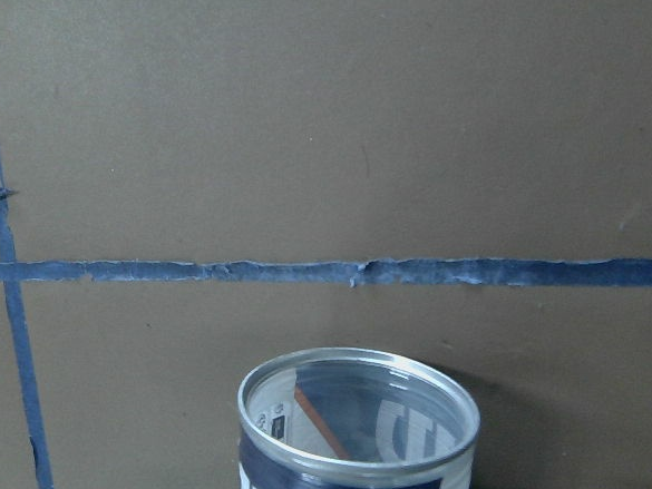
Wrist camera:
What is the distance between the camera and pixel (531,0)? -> It's 16.9 centimetres away.
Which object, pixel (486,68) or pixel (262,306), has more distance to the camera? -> Pixel (262,306), I'd say.
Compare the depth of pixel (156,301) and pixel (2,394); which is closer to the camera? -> That's pixel (156,301).
